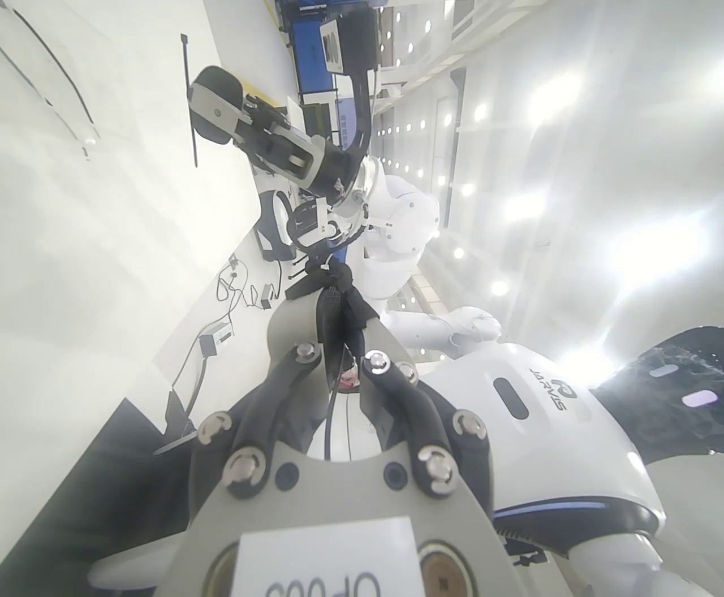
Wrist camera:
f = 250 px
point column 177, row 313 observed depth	0.36 metres
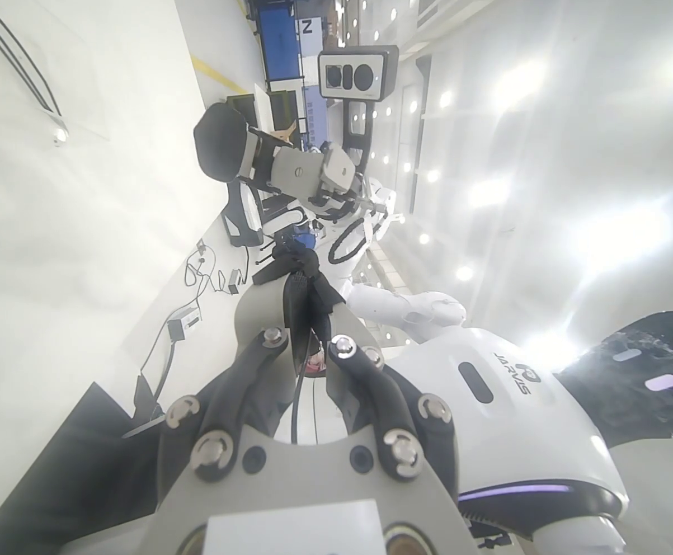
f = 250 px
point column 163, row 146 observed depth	0.43 metres
